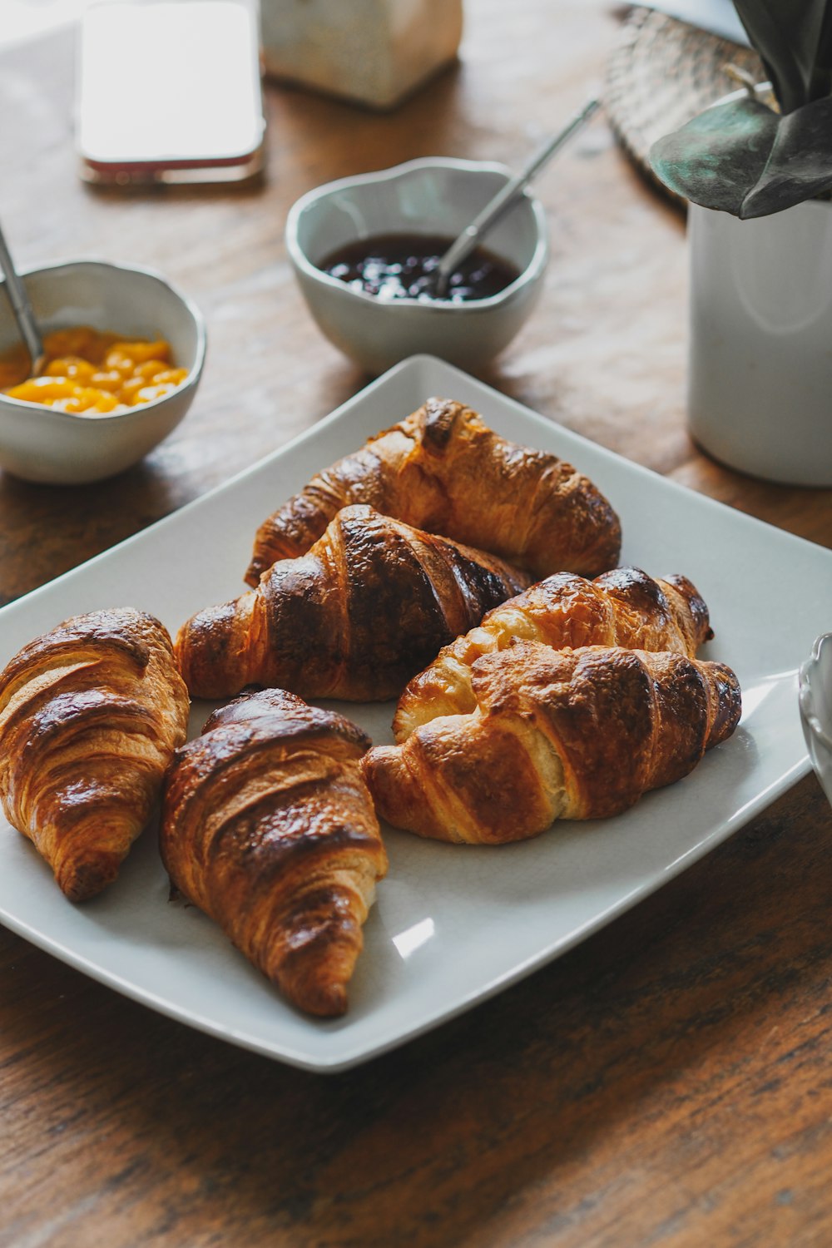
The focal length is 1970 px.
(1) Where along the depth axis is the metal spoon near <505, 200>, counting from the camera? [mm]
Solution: 803mm from the camera.
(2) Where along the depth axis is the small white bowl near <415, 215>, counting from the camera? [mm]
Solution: 837mm from the camera.
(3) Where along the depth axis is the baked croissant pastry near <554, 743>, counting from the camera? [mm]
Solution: 605mm from the camera.
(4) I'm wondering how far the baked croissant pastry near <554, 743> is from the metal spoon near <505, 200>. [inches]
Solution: Looks like 11.4in.
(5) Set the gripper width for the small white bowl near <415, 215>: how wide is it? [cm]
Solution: Roughly 10.5cm.
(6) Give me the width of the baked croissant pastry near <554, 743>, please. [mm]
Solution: It measures about 57mm.
